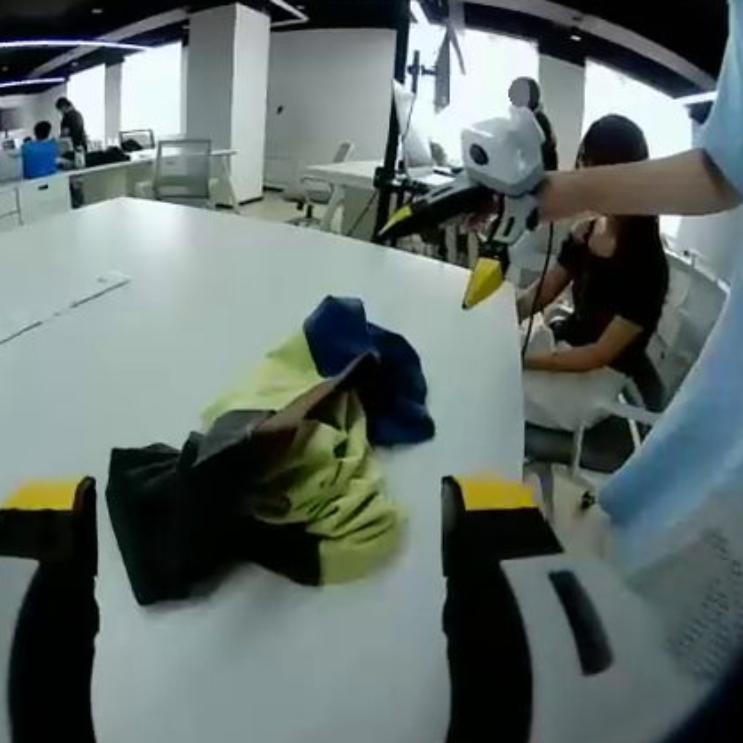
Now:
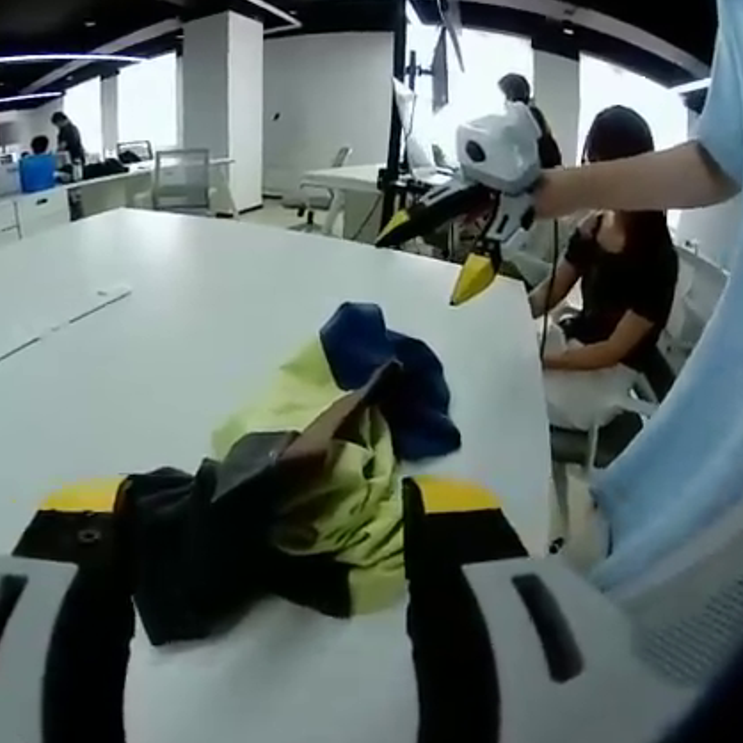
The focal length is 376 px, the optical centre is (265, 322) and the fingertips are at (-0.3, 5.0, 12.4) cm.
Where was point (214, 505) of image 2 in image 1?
[194, 470]
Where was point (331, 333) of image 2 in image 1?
[315, 324]
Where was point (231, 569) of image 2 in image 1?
[212, 535]
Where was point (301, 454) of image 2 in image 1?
[272, 428]
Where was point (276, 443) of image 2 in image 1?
[253, 419]
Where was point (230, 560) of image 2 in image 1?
[211, 526]
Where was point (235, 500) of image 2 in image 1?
[212, 468]
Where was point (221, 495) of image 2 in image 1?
[200, 462]
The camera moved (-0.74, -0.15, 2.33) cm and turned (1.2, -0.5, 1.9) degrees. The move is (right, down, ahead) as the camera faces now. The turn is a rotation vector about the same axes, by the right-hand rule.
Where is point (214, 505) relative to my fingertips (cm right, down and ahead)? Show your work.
Same point in image 1: (194, 470)
Lens distortion: too large to triangulate
Estimated depth ≈ 14.8 cm
Right of the camera ≈ -2.2 cm
Down from the camera ≈ 7.9 cm
Offset = (right, down, depth) − fingertips = (-2.2, 7.9, 14.8) − (-0.3, 5.0, 12.4) = (-1.9, 2.9, 2.4) cm
Would the fingertips close on that exact spot? no
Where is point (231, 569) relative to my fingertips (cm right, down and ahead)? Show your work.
Same point in image 1: (212, 535)
Lens distortion: too large to triangulate
Estimated depth ≈ 17.2 cm
Right of the camera ≈ -1.8 cm
Down from the camera ≈ 13.5 cm
Offset = (right, down, depth) − fingertips = (-1.8, 13.5, 17.2) − (-0.3, 5.0, 12.4) = (-1.5, 8.5, 4.8) cm
Would the fingertips close on that exact spot? no
